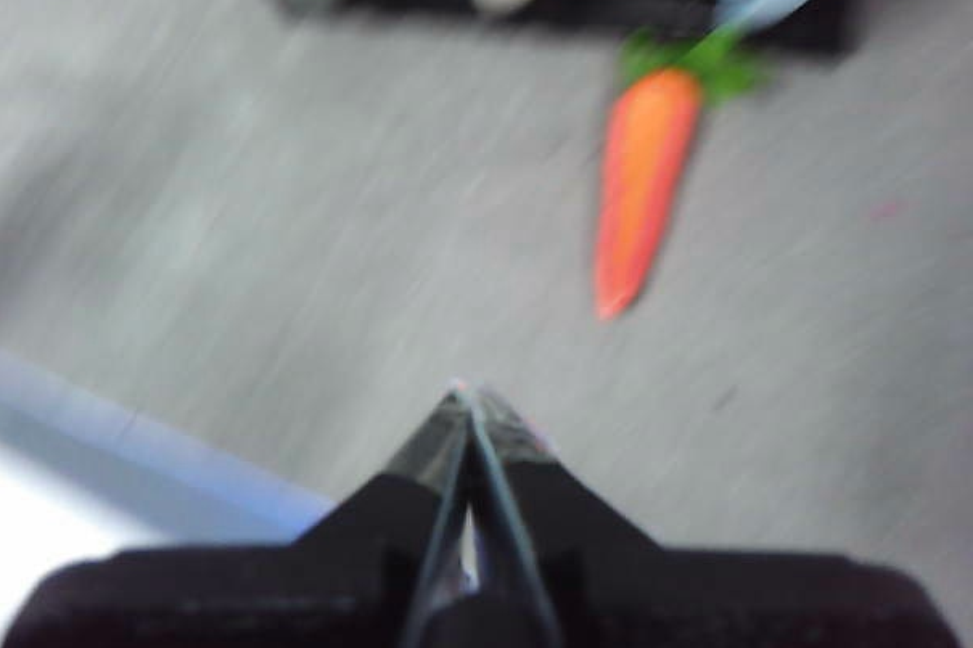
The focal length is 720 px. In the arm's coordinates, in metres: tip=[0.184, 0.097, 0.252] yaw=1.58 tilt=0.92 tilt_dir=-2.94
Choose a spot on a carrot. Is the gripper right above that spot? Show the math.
Carrot: pixel (653, 119)
Going straight down, the gripper lands at: (592, 578)
Offset right in the picture ≈ 0.055 m
Offset up in the picture ≈ 0.224 m
Picture right, in the arm's axes = (cos(yaw), sin(yaw)) = (cos(1.58), sin(1.58)) = (-0.009, 1.000)
Picture up, in the arm's axes = (-sin(yaw), cos(yaw)) = (-1.000, -0.009)
Move = offset right × picture right + offset up × picture up = 0.055 × (-0.009, 1.000) + 0.224 × (-1.000, -0.009) = (-0.224, 0.053) m
Target = tip + move = (0.184, 0.097) + (-0.224, 0.053) = (-0.040, 0.150) m
Length of the move = √((-0.224)² + 0.053²) = 0.230 m
Lined up (within 0.02 m)? 0.230 ≥ 0.02, so no
